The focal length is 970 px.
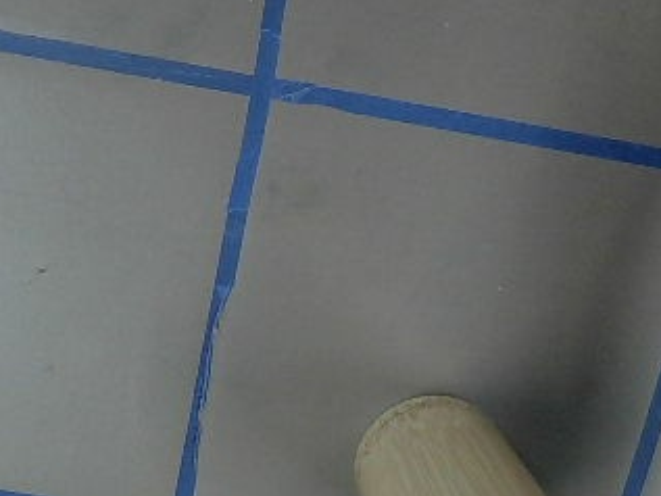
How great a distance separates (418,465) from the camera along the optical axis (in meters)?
0.44

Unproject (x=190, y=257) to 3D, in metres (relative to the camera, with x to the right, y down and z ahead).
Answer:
(-0.070, 0.005, 0.486)

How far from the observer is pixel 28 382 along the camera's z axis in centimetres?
49.0

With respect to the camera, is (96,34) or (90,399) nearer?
(96,34)

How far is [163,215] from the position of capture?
48.0 cm

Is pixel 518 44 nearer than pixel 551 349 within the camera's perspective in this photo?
Yes

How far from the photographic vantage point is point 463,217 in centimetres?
49.5

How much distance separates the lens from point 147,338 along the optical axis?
49.2 cm

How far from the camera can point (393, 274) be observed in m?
0.50

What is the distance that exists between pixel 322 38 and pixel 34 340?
0.21 m

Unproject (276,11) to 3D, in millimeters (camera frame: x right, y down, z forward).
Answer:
(-26, -112, 466)

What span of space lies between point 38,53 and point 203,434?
21.1 centimetres

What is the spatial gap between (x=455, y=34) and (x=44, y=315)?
24.6 centimetres

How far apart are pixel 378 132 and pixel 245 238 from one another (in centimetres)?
8.4

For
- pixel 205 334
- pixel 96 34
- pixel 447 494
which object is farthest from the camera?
pixel 205 334

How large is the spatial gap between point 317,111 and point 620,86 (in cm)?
14.6

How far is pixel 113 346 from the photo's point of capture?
1.612 ft

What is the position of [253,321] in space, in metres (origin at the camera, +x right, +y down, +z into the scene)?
(-0.040, 0.038, 0.495)

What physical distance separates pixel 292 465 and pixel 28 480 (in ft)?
0.47

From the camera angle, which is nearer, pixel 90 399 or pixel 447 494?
pixel 447 494

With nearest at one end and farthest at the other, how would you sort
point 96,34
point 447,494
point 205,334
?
point 447,494
point 96,34
point 205,334

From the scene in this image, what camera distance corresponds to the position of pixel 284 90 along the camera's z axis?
0.47 meters

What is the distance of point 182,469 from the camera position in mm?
508
